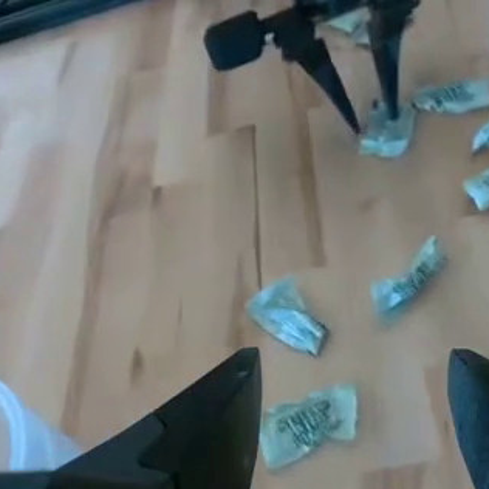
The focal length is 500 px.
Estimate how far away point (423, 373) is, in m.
0.265
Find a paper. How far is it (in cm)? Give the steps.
Location: (304, 423)
Endpoints: (300, 401), (318, 445)
Apparent size = √((318 - 300)² + (445 - 401)²) = 48 px
True size ≈ 2.5 cm
Distance from the camera = focal length × true size / apparent size = 500 × 2.5 / 48 = 26.0 cm
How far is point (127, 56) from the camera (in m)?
0.516
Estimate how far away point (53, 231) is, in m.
0.399
